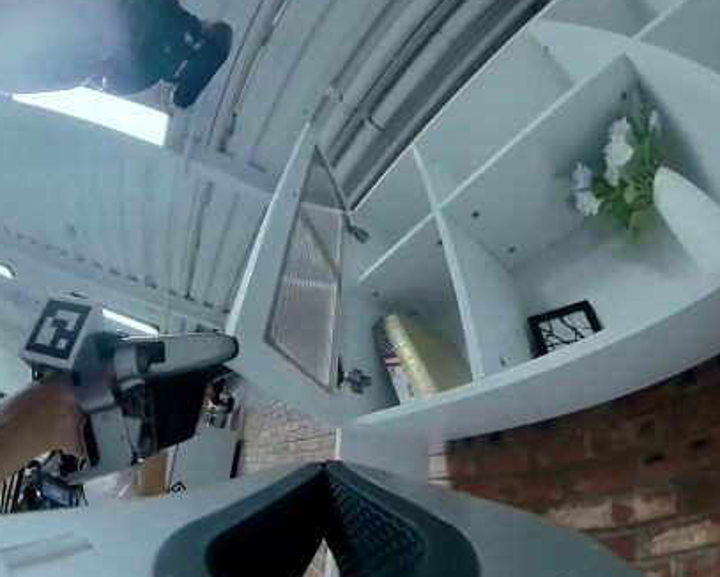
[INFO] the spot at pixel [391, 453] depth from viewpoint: 46.3cm.
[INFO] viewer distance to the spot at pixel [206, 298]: 271.3cm.
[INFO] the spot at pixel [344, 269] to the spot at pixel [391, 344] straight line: 22.7cm.
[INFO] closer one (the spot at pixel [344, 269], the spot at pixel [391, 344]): The spot at pixel [391, 344].
